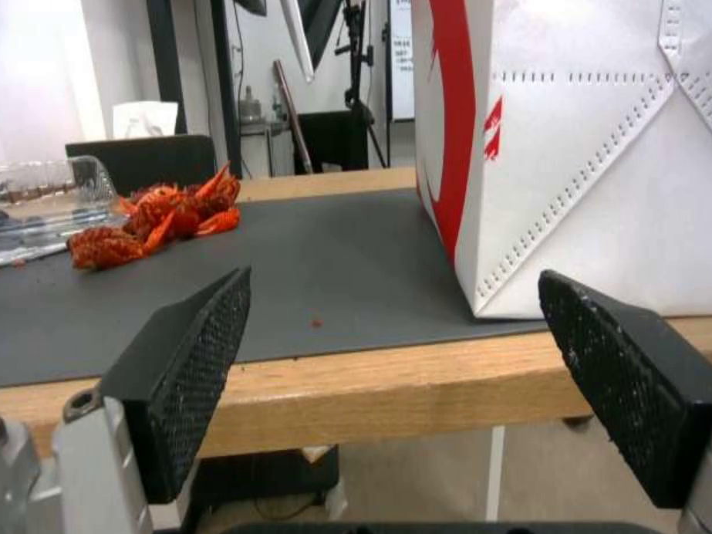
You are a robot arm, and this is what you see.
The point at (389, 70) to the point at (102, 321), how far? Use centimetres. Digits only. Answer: 239.1
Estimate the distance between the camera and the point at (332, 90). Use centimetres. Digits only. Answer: 268.8
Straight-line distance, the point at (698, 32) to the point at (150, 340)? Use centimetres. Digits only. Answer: 22.4
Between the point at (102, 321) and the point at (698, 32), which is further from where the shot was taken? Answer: point at (102, 321)
